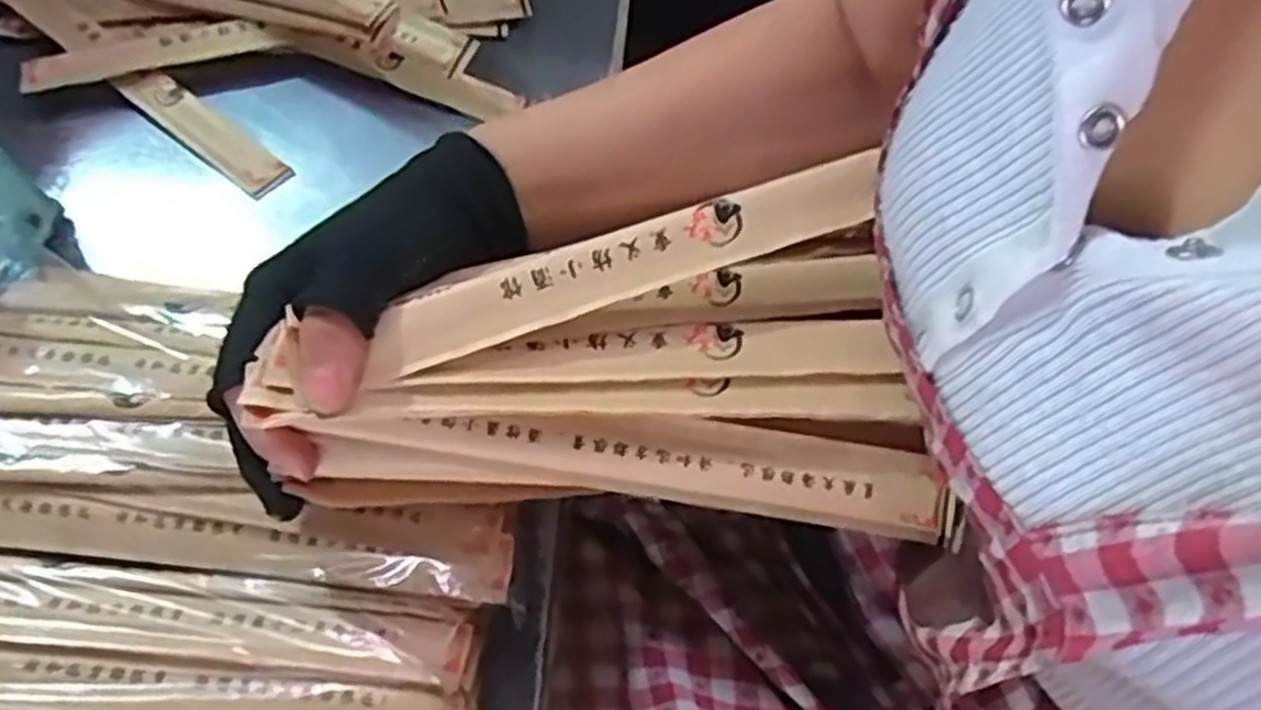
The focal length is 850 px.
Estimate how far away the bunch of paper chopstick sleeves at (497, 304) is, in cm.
33.1
